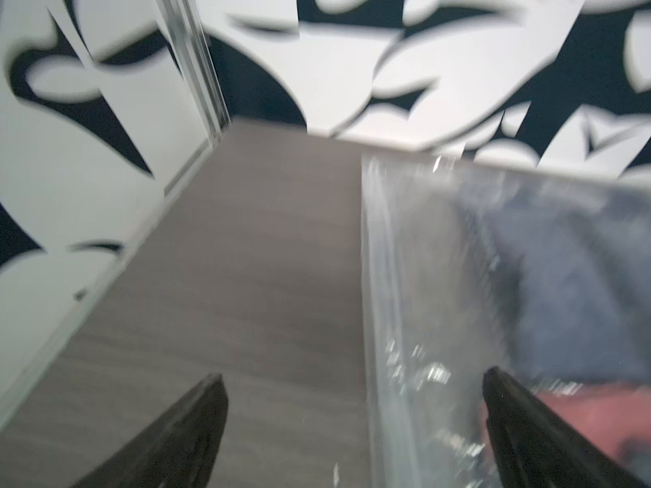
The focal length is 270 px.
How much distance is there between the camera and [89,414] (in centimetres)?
21.2

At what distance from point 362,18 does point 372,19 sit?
0.011 m

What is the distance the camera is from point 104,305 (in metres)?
0.263

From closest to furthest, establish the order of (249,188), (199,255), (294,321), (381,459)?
(381,459) → (294,321) → (199,255) → (249,188)

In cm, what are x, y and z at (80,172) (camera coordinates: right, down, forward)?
(-26.8, -7.4, 32.1)

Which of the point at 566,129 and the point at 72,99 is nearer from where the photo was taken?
the point at 72,99

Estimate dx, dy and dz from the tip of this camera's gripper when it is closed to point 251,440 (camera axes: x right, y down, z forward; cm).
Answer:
(-5.8, 7.8, 9.9)

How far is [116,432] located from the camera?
0.669ft

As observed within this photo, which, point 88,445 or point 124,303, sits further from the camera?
point 124,303

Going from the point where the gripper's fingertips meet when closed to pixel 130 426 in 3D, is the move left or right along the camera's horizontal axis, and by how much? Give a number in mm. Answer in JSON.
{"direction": "left", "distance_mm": 143}

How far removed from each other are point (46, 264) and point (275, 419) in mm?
280

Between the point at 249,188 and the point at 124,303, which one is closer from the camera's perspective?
the point at 124,303

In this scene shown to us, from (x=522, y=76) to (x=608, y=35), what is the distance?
8.5 cm

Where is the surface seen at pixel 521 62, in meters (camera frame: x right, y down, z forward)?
(0.243, -0.210, 0.315)

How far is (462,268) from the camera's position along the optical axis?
25.6cm

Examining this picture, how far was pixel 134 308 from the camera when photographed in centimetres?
25.8

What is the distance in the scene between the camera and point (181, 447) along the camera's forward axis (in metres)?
0.070

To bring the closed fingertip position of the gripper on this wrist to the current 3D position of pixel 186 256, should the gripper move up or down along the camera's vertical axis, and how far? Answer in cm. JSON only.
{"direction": "up", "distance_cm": 3.7}

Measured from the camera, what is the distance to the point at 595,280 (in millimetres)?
241

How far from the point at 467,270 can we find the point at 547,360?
3.50 inches

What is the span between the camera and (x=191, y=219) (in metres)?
0.317

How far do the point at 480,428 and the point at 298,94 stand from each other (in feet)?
1.392

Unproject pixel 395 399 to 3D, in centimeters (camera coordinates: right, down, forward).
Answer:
(5.3, 10.8, 20.1)

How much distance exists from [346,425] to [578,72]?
0.450 metres

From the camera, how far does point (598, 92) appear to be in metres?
0.318

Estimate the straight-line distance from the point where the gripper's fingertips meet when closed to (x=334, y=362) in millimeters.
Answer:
129

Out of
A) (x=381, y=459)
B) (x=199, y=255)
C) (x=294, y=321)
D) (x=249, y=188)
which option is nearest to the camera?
(x=381, y=459)
